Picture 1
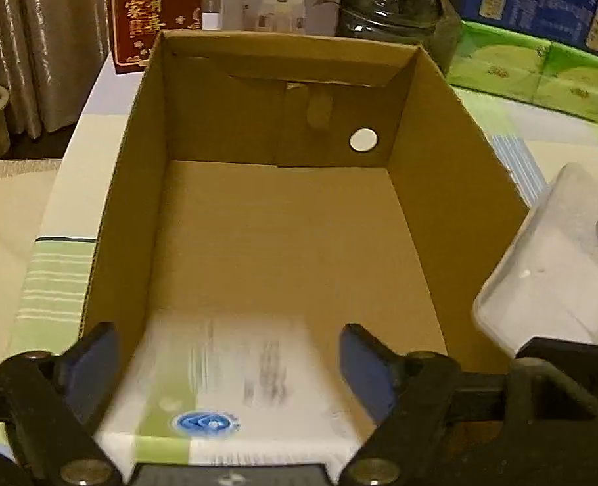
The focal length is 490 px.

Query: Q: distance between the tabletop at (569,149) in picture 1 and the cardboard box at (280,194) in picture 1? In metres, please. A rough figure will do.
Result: About 0.39 metres.
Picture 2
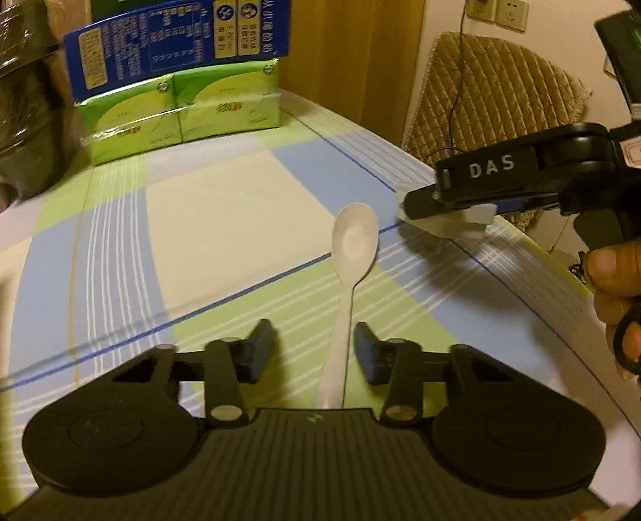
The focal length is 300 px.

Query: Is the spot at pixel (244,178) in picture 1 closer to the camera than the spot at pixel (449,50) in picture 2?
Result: Yep.
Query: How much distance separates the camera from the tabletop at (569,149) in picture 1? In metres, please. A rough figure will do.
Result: About 0.54 metres.
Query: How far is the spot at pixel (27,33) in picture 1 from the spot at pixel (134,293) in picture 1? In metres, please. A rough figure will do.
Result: About 1.49 metres.
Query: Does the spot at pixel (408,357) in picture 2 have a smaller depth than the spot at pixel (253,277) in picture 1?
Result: Yep.
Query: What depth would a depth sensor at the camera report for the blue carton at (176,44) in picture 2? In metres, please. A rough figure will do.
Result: About 0.25 metres.
